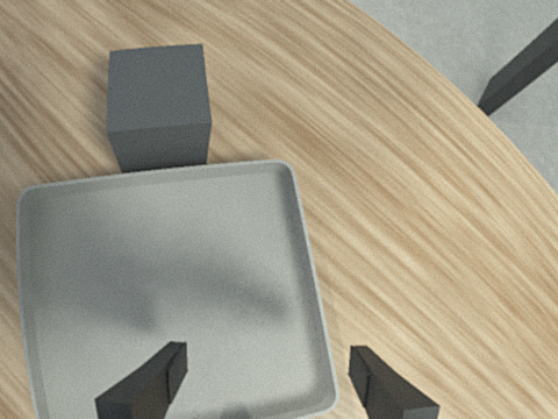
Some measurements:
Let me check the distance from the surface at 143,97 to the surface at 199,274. 0.092m
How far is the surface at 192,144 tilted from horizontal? 90°
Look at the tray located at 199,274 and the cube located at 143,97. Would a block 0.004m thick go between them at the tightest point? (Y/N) Y
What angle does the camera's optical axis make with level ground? 68°
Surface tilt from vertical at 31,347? 3°
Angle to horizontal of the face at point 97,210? 0°
